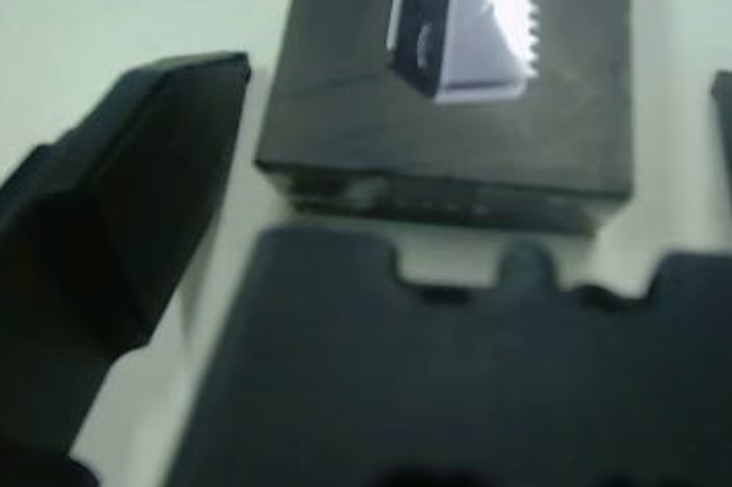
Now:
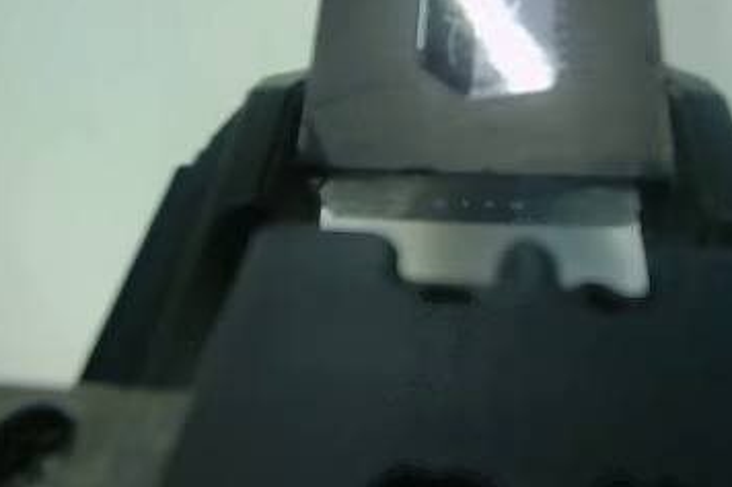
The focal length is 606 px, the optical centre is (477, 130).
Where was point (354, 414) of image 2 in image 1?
on the gripper
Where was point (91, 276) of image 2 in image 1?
hidden
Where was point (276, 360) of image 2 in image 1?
on the gripper
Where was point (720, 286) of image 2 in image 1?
on the gripper
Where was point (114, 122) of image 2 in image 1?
out of view
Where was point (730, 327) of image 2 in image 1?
on the gripper
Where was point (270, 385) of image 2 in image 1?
on the gripper
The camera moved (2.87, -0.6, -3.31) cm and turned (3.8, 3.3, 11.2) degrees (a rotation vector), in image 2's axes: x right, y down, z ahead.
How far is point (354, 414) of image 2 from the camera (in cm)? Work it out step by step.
In image 1: it moves with the camera, so can't triangulate
Estimated depth ≈ 4.4 cm
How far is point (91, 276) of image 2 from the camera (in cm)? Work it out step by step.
In image 1: hidden, so can't triangulate
Estimated depth ≈ 13.8 cm
